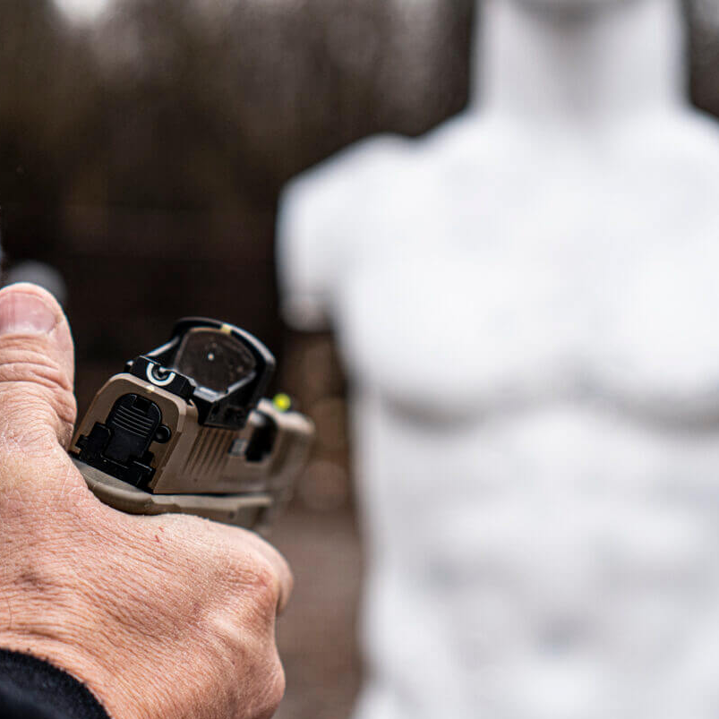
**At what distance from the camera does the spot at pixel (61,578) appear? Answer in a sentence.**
It's 46.8 centimetres away.

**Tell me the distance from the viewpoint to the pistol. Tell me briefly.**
Depth: 51.7 centimetres.

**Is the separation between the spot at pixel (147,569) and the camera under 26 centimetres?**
no

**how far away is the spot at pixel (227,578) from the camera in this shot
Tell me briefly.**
Close to 51.7 centimetres.

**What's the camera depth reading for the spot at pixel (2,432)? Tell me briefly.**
Around 48.3 centimetres.

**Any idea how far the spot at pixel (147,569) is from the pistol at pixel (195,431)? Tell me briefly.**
Best guess: 5.1 centimetres.

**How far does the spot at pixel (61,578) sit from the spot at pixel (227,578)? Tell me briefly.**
approx 6.5 centimetres

